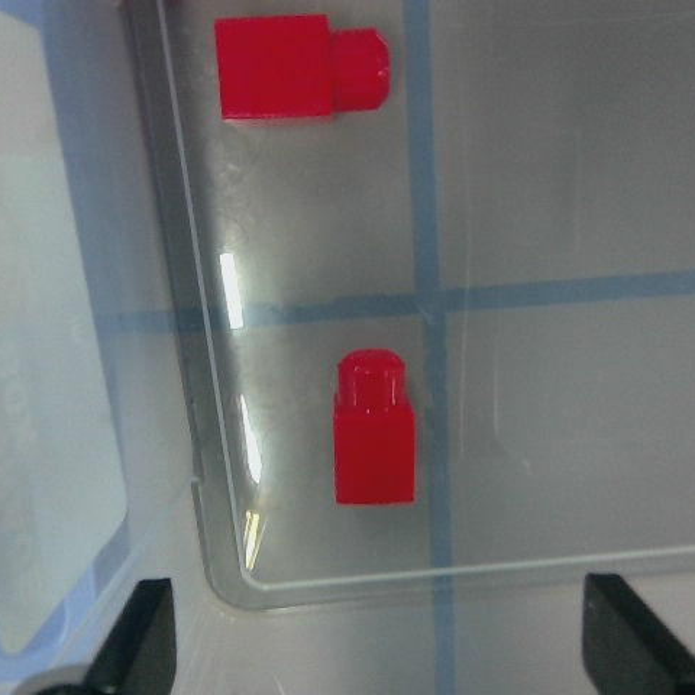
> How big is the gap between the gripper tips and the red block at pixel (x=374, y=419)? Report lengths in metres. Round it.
Around 0.10 metres to the red block at pixel (x=374, y=419).
